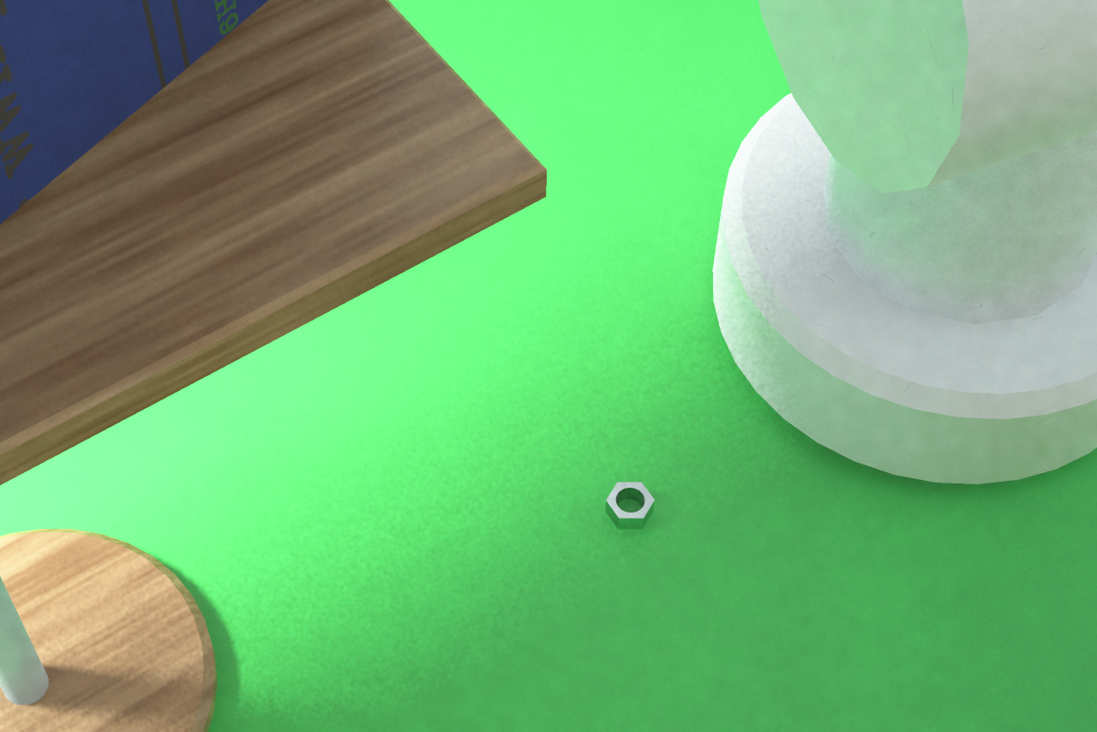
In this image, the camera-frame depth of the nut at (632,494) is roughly 0.416 m.
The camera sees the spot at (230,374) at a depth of 0.437 m.
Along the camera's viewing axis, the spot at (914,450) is 0.409 m out.
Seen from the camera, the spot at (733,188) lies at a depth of 0.431 m.
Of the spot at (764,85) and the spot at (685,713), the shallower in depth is the spot at (685,713).
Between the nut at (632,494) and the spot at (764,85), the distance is 0.139 m.
